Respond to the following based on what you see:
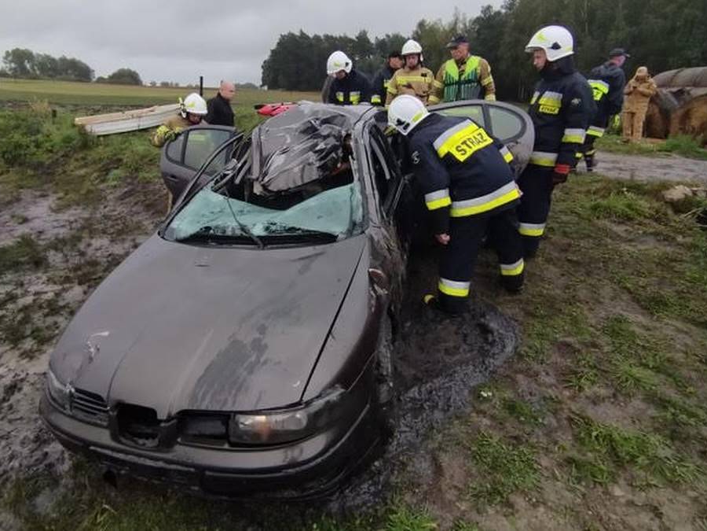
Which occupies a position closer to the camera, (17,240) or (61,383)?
(61,383)

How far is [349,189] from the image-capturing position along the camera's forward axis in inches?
113

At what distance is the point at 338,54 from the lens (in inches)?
257

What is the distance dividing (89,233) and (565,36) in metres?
5.36

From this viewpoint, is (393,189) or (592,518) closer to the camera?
(592,518)

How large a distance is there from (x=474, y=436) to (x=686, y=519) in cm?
86

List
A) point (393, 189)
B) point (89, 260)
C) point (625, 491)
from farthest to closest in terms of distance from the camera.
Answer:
point (89, 260), point (393, 189), point (625, 491)

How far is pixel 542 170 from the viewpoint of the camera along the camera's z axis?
4115mm

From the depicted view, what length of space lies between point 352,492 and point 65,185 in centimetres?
871

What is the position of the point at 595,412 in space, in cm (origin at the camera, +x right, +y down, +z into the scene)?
(125, 76, 280)

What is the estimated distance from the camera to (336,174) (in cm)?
318

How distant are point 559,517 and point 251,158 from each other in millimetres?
2518

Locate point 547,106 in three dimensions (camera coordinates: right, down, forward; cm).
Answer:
(144, -119, 401)

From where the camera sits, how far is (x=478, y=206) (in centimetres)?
336

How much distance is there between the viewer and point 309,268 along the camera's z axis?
235 centimetres

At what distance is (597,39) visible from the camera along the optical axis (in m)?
34.8

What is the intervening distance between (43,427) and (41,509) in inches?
24.3

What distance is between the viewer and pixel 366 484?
2.28 metres

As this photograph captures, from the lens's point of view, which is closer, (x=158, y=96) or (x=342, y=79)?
(x=342, y=79)

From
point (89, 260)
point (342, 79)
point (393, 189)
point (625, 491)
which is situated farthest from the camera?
point (342, 79)

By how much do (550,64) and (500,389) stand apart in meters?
2.48

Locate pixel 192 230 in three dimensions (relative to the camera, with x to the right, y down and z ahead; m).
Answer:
(-0.89, -0.19, 2.77)

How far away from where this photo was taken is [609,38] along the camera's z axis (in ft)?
108
